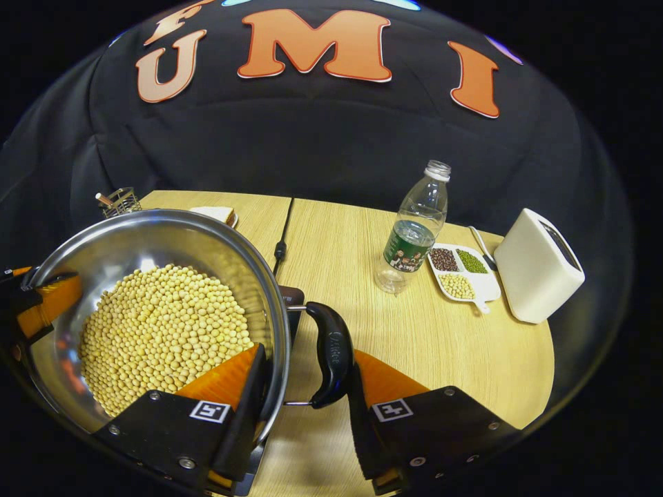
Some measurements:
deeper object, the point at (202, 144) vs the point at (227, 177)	the point at (227, 177)
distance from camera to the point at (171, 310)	16.7 cm
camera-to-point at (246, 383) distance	8.3 cm
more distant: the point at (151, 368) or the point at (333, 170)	the point at (333, 170)
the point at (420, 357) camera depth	25.9 cm
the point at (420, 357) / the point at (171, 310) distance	31.9 cm
